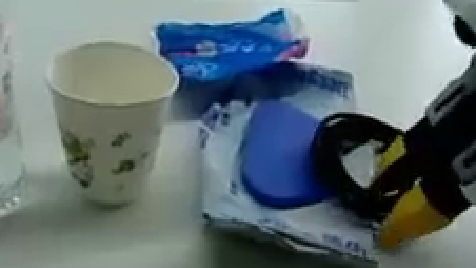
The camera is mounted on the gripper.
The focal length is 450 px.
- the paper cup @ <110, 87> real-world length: 4 inches
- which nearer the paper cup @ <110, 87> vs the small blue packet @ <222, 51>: The paper cup
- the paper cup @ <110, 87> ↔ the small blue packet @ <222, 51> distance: 5 inches
